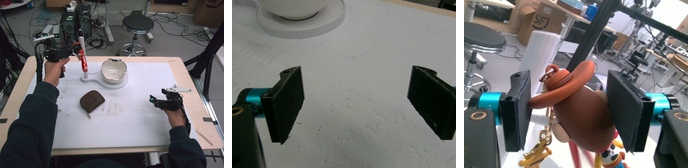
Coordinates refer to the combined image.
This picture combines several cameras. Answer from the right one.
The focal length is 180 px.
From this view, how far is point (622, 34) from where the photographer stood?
428.8 cm

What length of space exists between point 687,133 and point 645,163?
0.515 meters

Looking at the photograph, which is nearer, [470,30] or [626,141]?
[626,141]

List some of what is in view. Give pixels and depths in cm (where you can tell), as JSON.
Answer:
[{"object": "gold star charm", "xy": [535, 160]}, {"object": "brown-hatted cowboy figurine keychain", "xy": [585, 112], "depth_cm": 10.3}]

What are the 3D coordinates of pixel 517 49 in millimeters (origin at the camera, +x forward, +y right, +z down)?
(2356, -799, -472)

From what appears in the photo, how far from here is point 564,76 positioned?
4.38 inches

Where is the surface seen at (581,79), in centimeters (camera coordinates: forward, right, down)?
(10.7, 0.3, -0.3)

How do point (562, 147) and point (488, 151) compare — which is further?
point (562, 147)

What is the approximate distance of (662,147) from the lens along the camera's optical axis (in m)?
0.079

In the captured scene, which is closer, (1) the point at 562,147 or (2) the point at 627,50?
(1) the point at 562,147

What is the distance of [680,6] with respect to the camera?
15.162ft

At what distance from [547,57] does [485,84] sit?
1.383 metres

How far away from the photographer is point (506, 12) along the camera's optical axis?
8.233 feet

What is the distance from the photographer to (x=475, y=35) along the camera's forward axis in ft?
3.036

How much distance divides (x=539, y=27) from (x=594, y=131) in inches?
102.53

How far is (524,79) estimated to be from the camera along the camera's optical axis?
0.095 m

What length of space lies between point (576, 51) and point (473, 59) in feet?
2.592

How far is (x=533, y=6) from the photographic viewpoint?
256.6 centimetres
